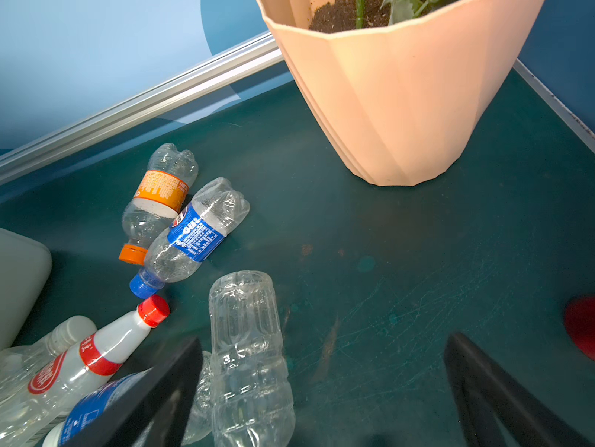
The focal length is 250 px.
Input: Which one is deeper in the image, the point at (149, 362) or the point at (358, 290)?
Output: the point at (149, 362)
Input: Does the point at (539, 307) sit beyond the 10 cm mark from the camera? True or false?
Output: true
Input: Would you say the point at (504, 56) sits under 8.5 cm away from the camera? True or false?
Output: false
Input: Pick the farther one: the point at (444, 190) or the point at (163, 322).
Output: the point at (163, 322)
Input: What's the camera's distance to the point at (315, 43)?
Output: 13.6 cm
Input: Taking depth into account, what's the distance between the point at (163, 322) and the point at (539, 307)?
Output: 37.9 cm
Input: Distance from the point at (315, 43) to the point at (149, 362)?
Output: 34.4 cm
